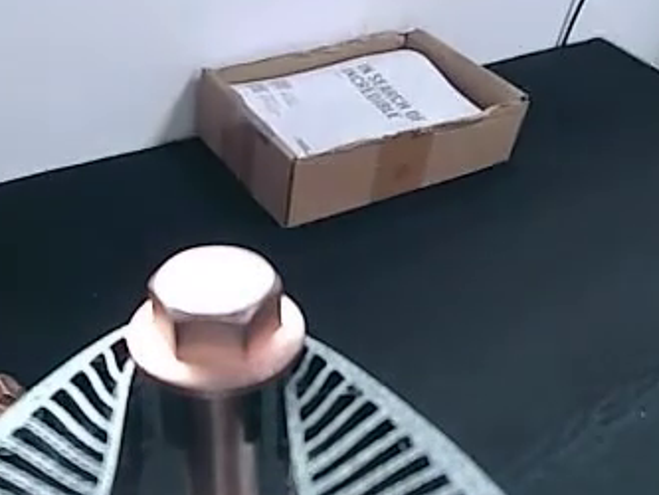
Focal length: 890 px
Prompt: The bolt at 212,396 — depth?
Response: approx. 10.5cm

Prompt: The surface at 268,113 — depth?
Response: approx. 53.7cm

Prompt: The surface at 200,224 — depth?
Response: approx. 50.7cm

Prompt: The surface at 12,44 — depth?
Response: approx. 46.4cm

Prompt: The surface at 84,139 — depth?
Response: approx. 52.5cm

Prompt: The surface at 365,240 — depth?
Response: approx. 52.0cm

